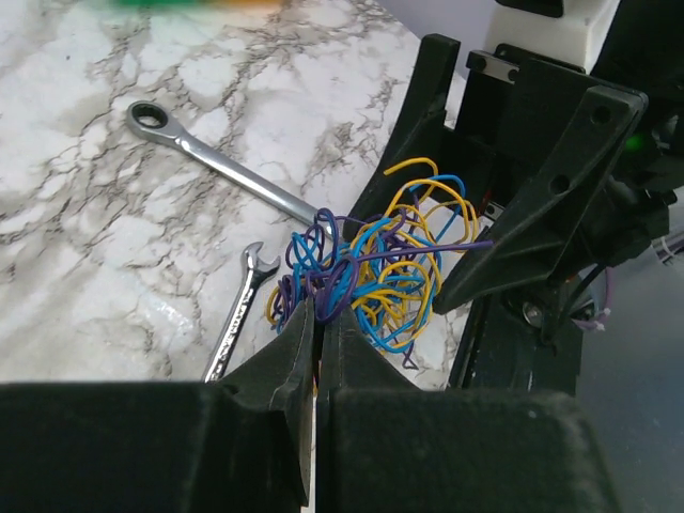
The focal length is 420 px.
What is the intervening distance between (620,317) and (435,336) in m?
0.323

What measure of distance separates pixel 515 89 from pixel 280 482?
21.9 cm

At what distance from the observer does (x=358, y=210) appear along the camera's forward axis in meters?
0.238

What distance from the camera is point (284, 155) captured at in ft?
1.265

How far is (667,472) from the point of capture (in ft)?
1.414

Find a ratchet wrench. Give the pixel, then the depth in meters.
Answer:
(214, 160), 0.334 meters

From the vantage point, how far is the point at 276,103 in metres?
0.414

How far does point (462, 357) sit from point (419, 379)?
58mm

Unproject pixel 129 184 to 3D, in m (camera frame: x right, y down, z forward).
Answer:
(-0.153, -0.055, 0.296)

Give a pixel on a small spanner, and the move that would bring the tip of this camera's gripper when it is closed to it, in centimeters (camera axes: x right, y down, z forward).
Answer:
(241, 315), offset (-6.5, 1.8, 13.7)

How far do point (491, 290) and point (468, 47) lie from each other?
563 millimetres

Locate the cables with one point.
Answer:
(374,267)

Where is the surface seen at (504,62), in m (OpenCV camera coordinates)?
(0.084, -0.105, 0.219)

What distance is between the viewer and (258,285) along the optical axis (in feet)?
1.000

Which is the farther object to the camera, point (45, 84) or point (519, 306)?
point (519, 306)

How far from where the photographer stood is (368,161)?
0.441 metres

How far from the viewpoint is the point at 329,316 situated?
4.96 inches

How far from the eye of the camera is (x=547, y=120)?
0.210 meters

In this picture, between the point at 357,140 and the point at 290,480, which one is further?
the point at 357,140

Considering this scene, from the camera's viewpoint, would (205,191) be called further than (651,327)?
No
